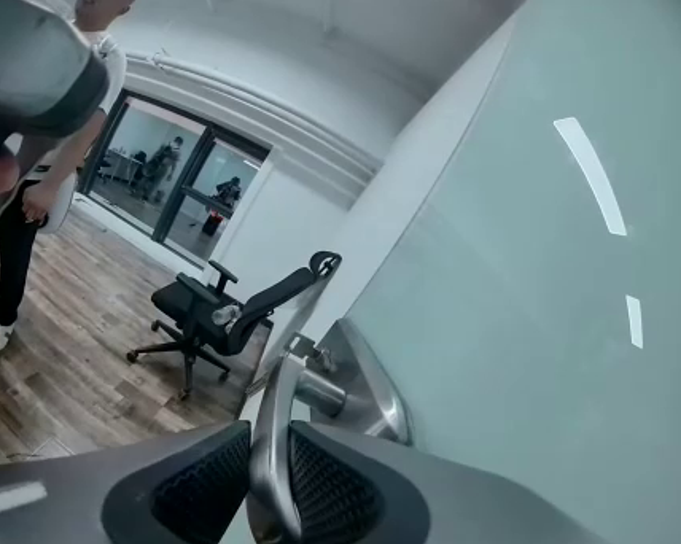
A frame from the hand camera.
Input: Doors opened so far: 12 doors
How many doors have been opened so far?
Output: 12 doors
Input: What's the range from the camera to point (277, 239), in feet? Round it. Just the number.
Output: 8
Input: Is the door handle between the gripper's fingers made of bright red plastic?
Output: No, it's silver-coloured metal.
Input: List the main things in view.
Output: Gripper fingers, door handle, pale green door, office chair, person, windows, wood-look floor
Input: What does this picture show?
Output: A gripper closes around a metal door handle in a white-walled room with a wood-look floor, with an office chair nearby and a person standing at the left.
